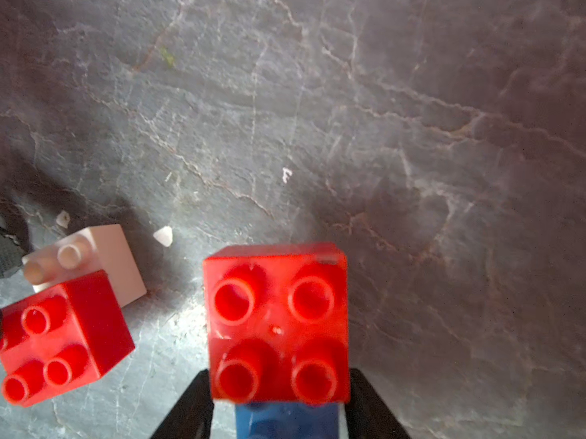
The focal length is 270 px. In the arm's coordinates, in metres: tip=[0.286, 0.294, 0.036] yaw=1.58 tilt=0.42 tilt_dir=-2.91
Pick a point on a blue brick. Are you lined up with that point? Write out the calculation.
Blue brick: pixel (286, 433)
Where the gripper would land: (276, 389)
Offset right in the picture: about 0.004 m
Offset up in the picture: about -0.002 m
Picture right, in the arm's axes = (cos(yaw), sin(yaw)) = (cos(1.58), sin(1.58)) = (-0.009, 1.000)
Picture up, in the arm's axes = (-sin(yaw), cos(yaw)) = (-1.000, -0.009)
Move = offset right * picture right + offset up * picture up = 0.004 * (-0.009, 1.000) + (-0.002) * (-1.000, -0.009) = (0.002, 0.004) m
New position = tip + move = (0.286, 0.294) + (0.002, 0.004) = (0.288, 0.298) m
Distance to move = sqrt(0.002^2 + 0.004^2) = 0.004 m
Lined up (within 0.02 m)? 0.004 < 0.02, so yes
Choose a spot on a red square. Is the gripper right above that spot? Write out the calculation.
Red square: pixel (275, 290)
Where the gripper would land: (276, 389)
Offset right in the picture: about 0.003 m
Offset up in the picture: about 0.042 m
Picture right, in the arm's axes = (cos(yaw), sin(yaw)) = (cos(1.58), sin(1.58)) = (-0.009, 1.000)
Picture up, in the arm's axes = (-sin(yaw), cos(yaw)) = (-1.000, -0.009)
Move = offset right * picture right + offset up * picture up = 0.003 * (-0.009, 1.000) + 0.042 * (-1.000, -0.009) = (-0.042, 0.003) m
New position = tip + move = (0.286, 0.294) + (-0.042, 0.003) = (0.244, 0.297) m
Distance to move = sqrt((-0.042)^2 + 0.003^2) = 0.042 m
Lined up (within 0.02 m)? 0.042 >= 0.02, so no
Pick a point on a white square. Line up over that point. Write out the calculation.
White square: pixel (91, 250)
Where the gripper would land: (276, 389)
Offset right in the picture: about -0.072 m
Offset up in the picture: about 0.045 m
Picture right, in the arm's axes = (cos(yaw), sin(yaw)) = (cos(1.58), sin(1.58)) = (-0.009, 1.000)
Picture up, in the arm's axes = (-sin(yaw), cos(yaw)) = (-1.000, -0.009)
Move = offset right * picture right + offset up * picture up = -0.072 * (-0.009, 1.000) + 0.045 * (-1.000, -0.009) = (-0.044, -0.072) m
New position = tip + move = (0.286, 0.294) + (-0.044, -0.072) = (0.242, 0.222) m
Distance to move = sqrt((-0.044)^2 + (-0.072)^2) = 0.084 m
Lined up already (within 0.02 m)? 0.084 >= 0.02, so no
